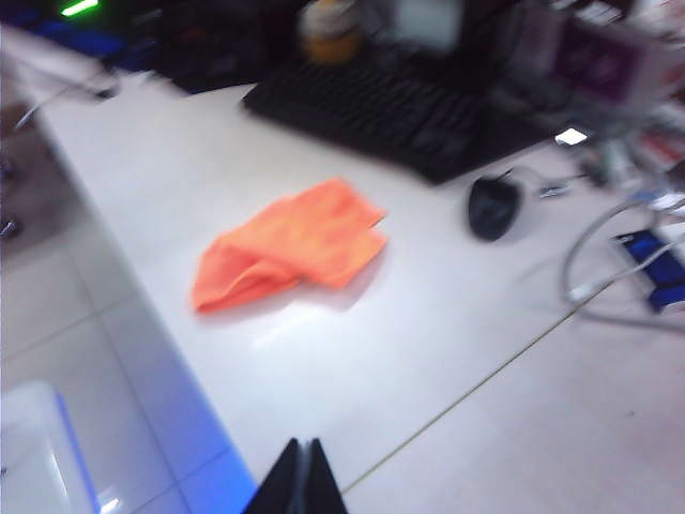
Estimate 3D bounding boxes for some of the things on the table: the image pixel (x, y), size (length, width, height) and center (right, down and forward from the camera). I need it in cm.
1. orange cloth: [323, 233], [23.6, 14.0, 4.0], [-4.9, -0.6, 54.8] cm
2. black computer mouse: [493, 205], [7.8, 5.6, 3.4], [17.8, -5.3, 57.7] cm

